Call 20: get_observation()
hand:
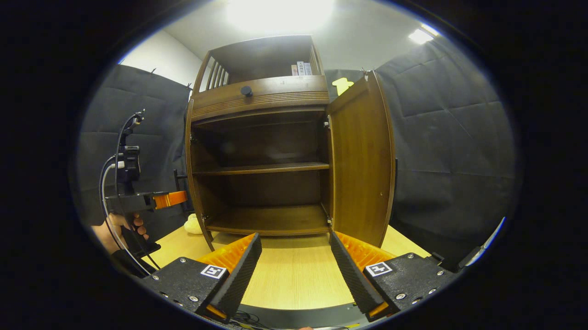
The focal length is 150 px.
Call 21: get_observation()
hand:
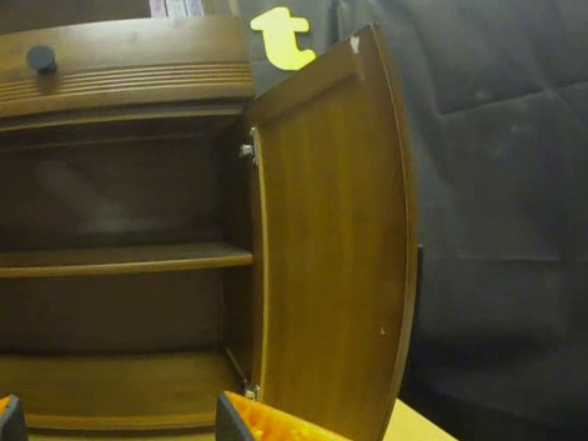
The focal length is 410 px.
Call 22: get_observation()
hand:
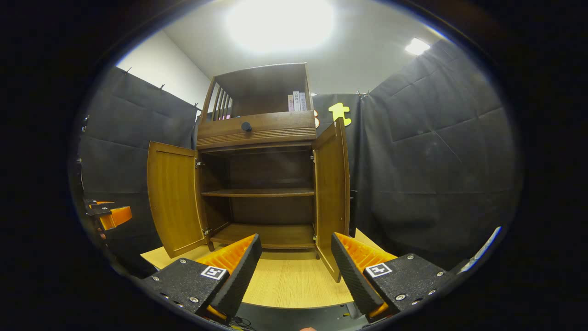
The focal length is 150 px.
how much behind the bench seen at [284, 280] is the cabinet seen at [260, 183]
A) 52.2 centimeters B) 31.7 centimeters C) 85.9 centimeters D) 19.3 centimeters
A)
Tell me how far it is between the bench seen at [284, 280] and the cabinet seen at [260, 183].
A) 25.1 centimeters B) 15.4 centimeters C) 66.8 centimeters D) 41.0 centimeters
C)
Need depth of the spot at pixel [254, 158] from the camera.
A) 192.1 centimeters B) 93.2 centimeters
B)
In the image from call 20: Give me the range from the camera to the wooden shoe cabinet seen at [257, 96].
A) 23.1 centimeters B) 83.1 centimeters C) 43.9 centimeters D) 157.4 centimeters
C)
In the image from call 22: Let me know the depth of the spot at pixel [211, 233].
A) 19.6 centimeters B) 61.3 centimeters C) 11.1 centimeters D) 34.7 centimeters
B)
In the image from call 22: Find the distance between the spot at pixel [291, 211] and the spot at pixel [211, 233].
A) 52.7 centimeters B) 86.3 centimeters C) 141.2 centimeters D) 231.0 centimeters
A)
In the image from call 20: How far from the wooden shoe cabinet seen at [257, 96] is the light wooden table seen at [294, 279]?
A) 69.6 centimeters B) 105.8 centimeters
A)
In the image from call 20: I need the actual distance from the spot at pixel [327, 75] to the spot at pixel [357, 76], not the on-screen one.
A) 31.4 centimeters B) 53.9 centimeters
A)
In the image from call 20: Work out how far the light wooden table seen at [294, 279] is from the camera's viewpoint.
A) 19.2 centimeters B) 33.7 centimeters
B)
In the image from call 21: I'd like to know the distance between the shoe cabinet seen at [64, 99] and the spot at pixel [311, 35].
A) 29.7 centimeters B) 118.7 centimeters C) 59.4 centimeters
B)
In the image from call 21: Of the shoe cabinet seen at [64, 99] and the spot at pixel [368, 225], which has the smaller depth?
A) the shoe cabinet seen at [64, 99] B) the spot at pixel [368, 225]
B)
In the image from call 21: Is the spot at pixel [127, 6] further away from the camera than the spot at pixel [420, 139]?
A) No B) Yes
A)
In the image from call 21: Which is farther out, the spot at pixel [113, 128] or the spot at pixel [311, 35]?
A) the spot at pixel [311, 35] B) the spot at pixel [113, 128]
A)
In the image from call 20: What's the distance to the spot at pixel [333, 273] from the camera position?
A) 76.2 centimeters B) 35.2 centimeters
B)
